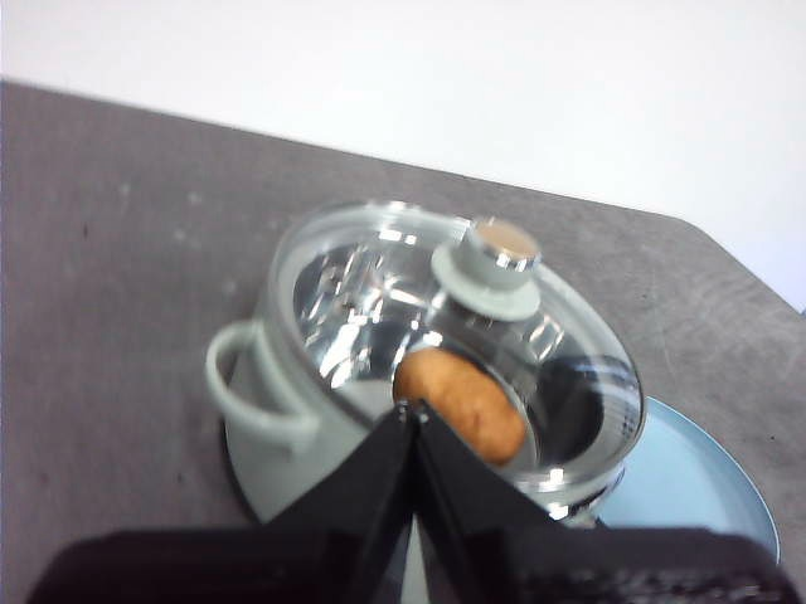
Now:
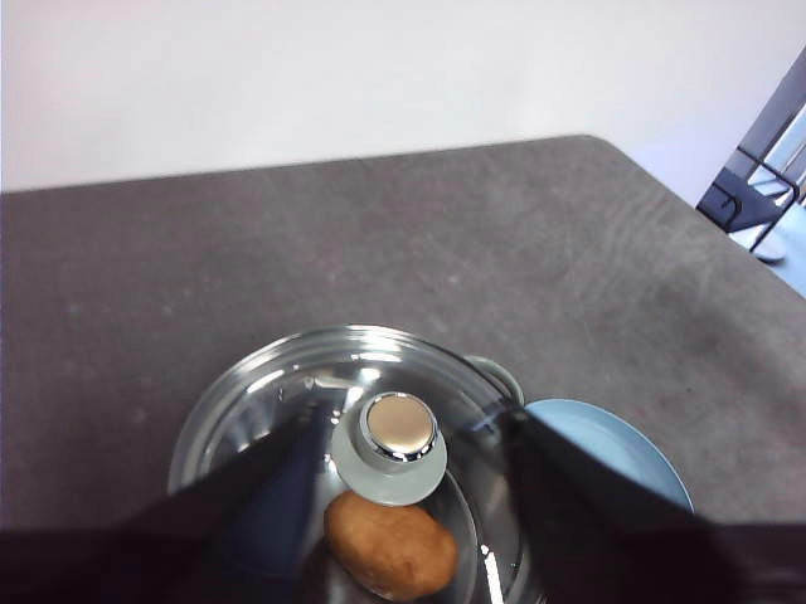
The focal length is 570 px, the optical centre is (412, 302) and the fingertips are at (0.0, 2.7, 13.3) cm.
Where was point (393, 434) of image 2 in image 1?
[499, 243]
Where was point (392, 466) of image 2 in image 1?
[492, 274]
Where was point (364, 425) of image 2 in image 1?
[475, 235]
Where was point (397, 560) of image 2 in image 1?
[466, 408]
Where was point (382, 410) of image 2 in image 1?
[491, 232]
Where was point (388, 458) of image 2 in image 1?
[491, 262]
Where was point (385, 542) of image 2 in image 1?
[457, 390]
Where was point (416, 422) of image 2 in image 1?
[518, 243]
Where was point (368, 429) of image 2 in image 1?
[479, 237]
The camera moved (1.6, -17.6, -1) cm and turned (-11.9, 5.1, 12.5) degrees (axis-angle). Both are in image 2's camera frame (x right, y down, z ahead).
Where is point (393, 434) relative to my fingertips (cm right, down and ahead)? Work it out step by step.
Same point in image 1: (499, 243)
Lens distortion: small
Without the rotation = (499, 243) rotated by (11.9, -5.1, -12.5) degrees = (422, 108)
Parallax in y = 108 - 434 = -326 px
Pixels from centre = 108 - 302 = -194 px
Depth = (focal length * move down - pixels from centre * move ahead) / parallax = (570 * (-17.6) - (-194) * (-1)) / (-326) = (-10032 - 194) / (-326) = -10226 / (-326) = 31.4 cm
Right of the camera = (x - centre x) * depth / focal length = (393 - 412) * 31.4 / 570 = -1.0 cm
Down from the camera = (y - centre y) * depth / focal length = (434 - 302) * 31.4 / 570 = 7.3 cm
Offset = (right, down, depth) - fingertips = (-1.0, 7.3, 31.4) - (0.0, 2.7, 13.3) = (-1.0, 4.6, 18.1) cm
Between the fingers? no
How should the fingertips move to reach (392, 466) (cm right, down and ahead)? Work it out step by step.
Same point in image 1: (492, 274)
Lens distortion: small
Without the rotation = (492, 274) rotated by (11.9, -5.1, -12.5) degrees = (422, 142)
Parallax in y = 142 - 466 = -324 px
Pixels from centre = 142 - 302 = -160 px
Depth = (focal length * move down - pixels from centre * move ahead) / parallax = (570 * (-17.6) - (-160) * (-1)) / (-324) = (-10032 - 160) / (-324) = -10192 / (-324) = 31.5 cm
Right of the camera = (x - centre x) * depth / focal length = (392 - 412) * 31.5 / 570 = -1.1 cm
Down from the camera = (y - centre y) * depth / focal length = (466 - 302) * 31.5 / 570 = 9.1 cm
Offset = (right, down, depth) - fingertips = (-1.1, 9.1, 31.5) - (0.0, 2.7, 13.3) = (-1.1, 6.4, 18.2) cm
Between the fingers? no
